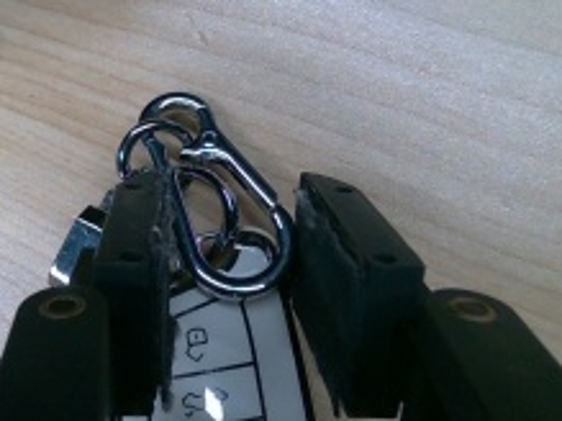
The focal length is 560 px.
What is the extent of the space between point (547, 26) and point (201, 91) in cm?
7.4

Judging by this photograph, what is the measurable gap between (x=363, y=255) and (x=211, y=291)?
26mm

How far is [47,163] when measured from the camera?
0.385 ft

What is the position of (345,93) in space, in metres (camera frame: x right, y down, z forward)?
(0.013, -0.025, 0.123)

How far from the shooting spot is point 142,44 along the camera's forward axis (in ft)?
0.39

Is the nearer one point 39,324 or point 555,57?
point 39,324

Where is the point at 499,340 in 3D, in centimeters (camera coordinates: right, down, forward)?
(2.5, 1.5, 6.9)

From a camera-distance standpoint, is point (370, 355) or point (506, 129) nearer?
point (370, 355)

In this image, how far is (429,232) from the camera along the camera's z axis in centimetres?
12.5

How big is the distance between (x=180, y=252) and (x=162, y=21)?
5.8cm

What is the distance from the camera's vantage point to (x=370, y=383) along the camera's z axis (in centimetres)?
7.8

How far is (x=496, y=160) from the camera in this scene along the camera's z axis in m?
0.13

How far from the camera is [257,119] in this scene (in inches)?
4.79

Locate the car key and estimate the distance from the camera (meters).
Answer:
(216,404), 0.098 meters

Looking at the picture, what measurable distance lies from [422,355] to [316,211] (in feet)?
0.09

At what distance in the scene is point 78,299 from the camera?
0.224ft

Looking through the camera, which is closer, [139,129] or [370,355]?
[370,355]

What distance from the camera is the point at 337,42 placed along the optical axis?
0.405ft
